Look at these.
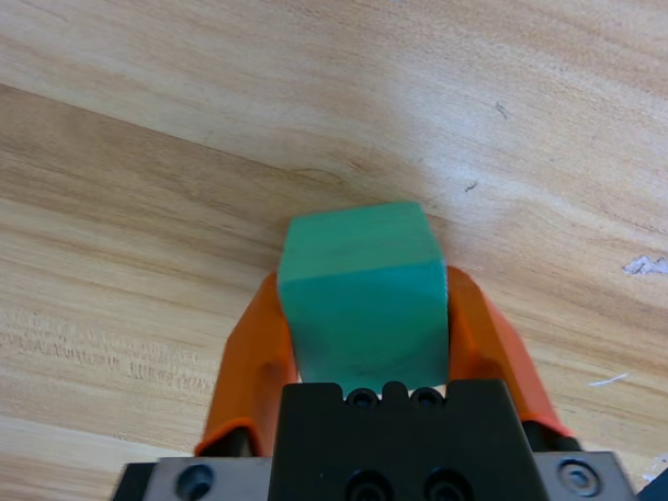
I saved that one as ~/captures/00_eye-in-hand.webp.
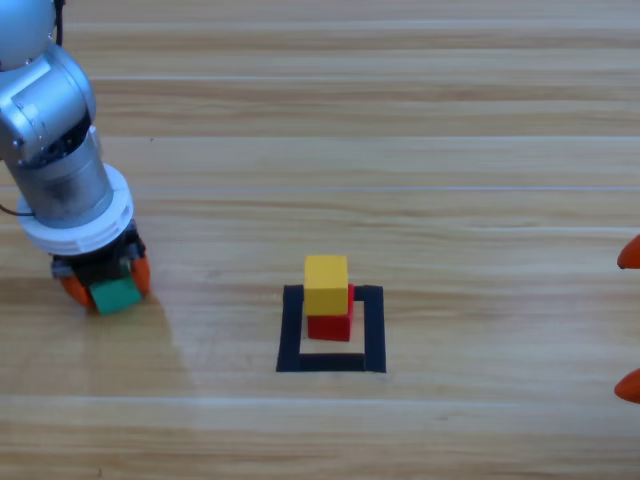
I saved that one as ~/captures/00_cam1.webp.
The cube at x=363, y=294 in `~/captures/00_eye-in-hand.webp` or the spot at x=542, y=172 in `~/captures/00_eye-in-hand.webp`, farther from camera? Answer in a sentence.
Of the cube at x=363, y=294 in `~/captures/00_eye-in-hand.webp` and the spot at x=542, y=172 in `~/captures/00_eye-in-hand.webp`, the one with the larger depth is the spot at x=542, y=172 in `~/captures/00_eye-in-hand.webp`.
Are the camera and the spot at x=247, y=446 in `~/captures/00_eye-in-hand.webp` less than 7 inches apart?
yes
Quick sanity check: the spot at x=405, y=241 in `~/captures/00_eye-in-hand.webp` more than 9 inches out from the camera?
no
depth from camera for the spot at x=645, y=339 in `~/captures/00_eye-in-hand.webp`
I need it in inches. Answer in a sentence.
The spot at x=645, y=339 in `~/captures/00_eye-in-hand.webp` appears at a camera distance of 6.3 inches.
